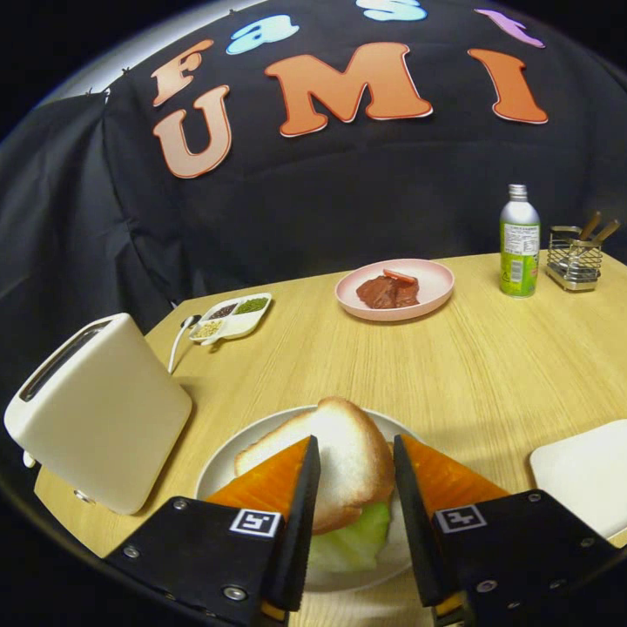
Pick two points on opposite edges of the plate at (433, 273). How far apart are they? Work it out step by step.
Actual size ~ 21.1 cm
Edges: (337, 297), (453, 282)
Size in pixels = sqrt((453 - 337)**2 + (297 - 282)**2) = 117 px
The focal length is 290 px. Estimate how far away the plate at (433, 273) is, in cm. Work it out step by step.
Depth = focal length * actual size / size in pixels = 290 * 21.1 / 117 = 52.3 cm
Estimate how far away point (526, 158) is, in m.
0.487
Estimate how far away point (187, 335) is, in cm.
52.0
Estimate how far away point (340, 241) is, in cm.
72.7
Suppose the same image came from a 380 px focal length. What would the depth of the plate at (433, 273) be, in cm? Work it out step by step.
Depth = focal length * actual size / size in pixels = 380 * 21.1 / 117 = 68.5 cm
